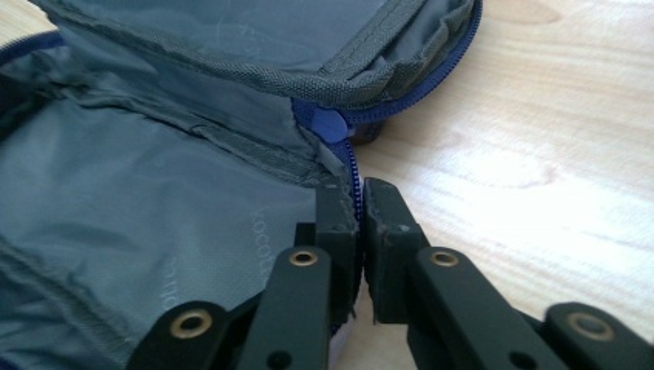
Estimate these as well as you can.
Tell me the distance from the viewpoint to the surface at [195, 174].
0.149 meters or so.

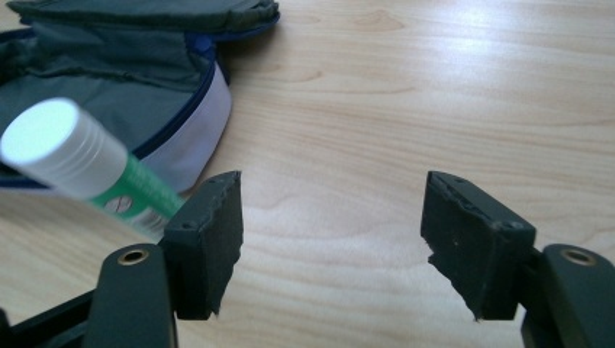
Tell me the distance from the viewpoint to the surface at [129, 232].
0.186 meters or so.

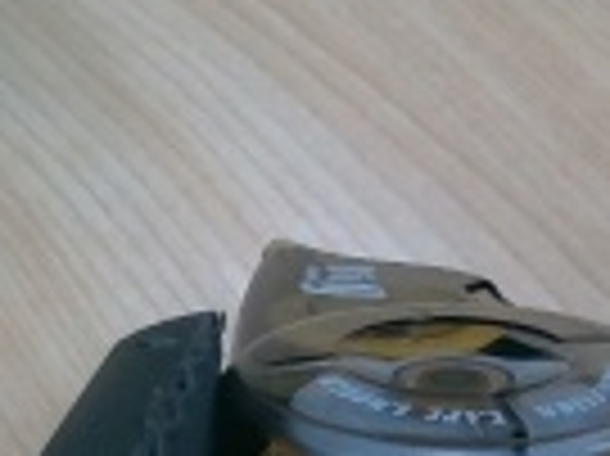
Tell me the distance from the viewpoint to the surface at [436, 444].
0.081 meters or so.

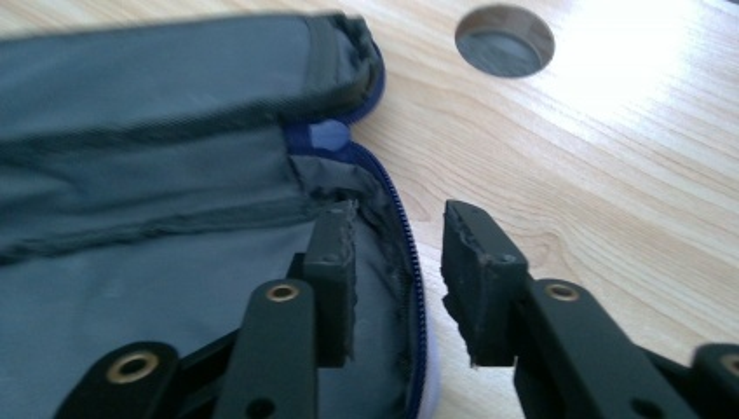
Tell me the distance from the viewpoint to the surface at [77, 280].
0.156 meters or so.

